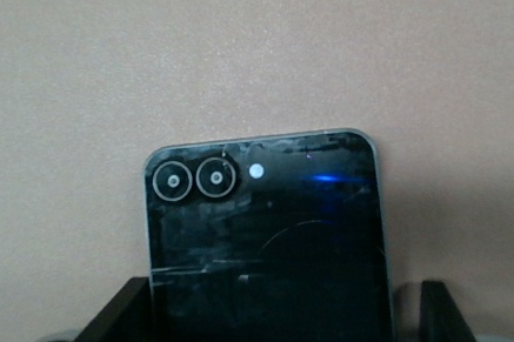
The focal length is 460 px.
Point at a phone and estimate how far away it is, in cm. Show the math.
Location: (269, 274)
Edges: (152, 286), (387, 265)
Apparent size = √((387 - 152)² + (286 - 265)²) = 236 px
True size ≈ 7.1 cm
Depth = focal length × true size / apparent size = 460 × 7.1 / 236 = 13.8 cm
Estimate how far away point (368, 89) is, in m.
0.150
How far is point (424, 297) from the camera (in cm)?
13.9
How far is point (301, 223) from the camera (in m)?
0.137
